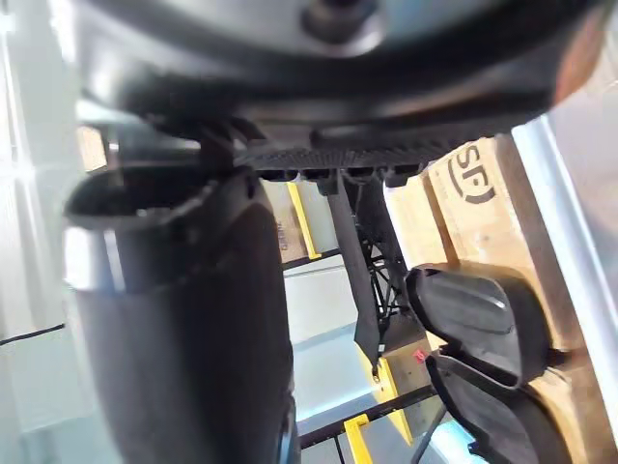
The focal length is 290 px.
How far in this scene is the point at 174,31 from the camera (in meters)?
0.042

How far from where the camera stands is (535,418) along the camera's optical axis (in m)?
0.357

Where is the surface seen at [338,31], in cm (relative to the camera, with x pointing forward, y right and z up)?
(4.3, 0.3, 3.0)

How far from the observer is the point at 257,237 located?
0.199 ft

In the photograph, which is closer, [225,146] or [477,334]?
[225,146]

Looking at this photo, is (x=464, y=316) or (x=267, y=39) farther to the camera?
(x=464, y=316)

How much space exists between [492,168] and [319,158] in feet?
1.055

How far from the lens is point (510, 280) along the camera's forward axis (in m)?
0.340

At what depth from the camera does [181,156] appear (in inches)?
2.04

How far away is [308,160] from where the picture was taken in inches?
2.89

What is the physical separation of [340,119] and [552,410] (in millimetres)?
460

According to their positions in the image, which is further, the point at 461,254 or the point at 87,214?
the point at 461,254

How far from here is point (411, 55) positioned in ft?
0.150

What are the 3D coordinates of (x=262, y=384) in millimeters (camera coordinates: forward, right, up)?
(63, -12, -31)

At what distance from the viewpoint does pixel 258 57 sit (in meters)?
0.045

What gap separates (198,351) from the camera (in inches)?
1.87

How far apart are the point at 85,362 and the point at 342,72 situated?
61 millimetres

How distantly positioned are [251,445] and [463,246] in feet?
1.385

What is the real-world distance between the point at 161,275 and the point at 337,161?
1.98 inches

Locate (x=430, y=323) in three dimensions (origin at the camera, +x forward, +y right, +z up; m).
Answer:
(0.530, 0.206, -0.154)

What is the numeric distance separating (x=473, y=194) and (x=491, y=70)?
358mm
